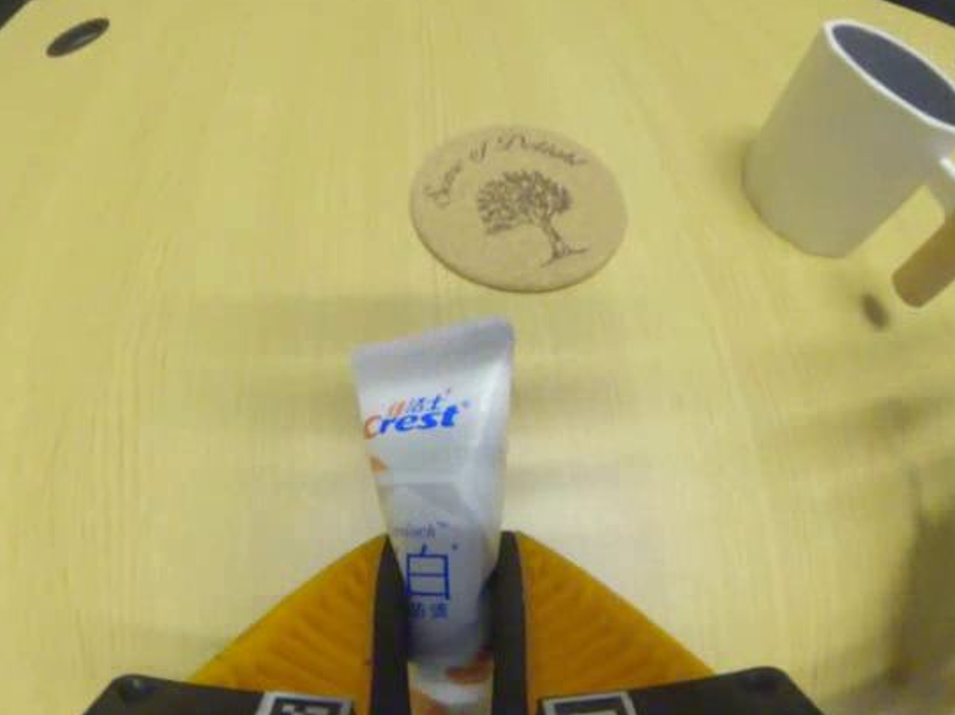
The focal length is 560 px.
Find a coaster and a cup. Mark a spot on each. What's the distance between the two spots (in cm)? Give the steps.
Coaster: pixel (516, 198), depth ≈ 25.6 cm
Cup: pixel (869, 124), depth ≈ 17.0 cm
Difference across the image ≈ 14.5 cm
Depth difference = 25.6 - 17.0 = 8.6 cm
Straight-line distance = sqrt(difference across the image^2 + depth difference^2) = sqrt(14.5^2 + 8.6^2) = 16.9 cm
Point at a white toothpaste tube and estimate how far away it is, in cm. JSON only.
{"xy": [454, 521], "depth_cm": 11.6}
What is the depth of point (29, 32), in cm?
36.2
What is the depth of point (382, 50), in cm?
31.7
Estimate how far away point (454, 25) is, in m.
0.336
